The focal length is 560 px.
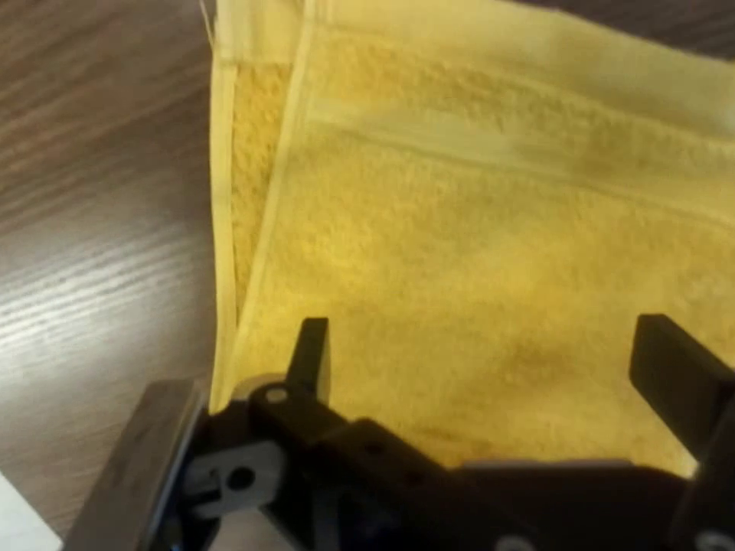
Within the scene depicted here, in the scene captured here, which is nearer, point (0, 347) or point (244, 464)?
point (244, 464)

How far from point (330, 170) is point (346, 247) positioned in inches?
1.05

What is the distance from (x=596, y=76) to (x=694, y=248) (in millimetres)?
65

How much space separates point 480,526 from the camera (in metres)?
0.07

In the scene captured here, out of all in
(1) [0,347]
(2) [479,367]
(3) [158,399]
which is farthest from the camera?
(1) [0,347]

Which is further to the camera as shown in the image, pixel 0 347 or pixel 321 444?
pixel 0 347

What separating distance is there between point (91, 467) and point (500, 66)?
254 millimetres

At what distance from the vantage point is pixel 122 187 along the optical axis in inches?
8.23

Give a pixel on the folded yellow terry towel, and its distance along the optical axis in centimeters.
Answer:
(512, 252), 18.5 centimeters

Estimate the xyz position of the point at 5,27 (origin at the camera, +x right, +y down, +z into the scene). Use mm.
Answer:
(-116, -80, 187)

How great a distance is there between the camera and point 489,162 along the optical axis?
17.6 centimetres

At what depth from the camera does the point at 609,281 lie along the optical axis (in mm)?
184

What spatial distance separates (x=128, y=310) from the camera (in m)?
0.23

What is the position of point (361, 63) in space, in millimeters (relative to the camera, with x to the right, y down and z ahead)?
(-2, -64, 170)

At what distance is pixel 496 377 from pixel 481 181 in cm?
7.2

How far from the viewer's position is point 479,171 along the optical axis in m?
0.18

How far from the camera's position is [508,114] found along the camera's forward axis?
169 mm

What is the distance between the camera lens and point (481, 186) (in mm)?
178
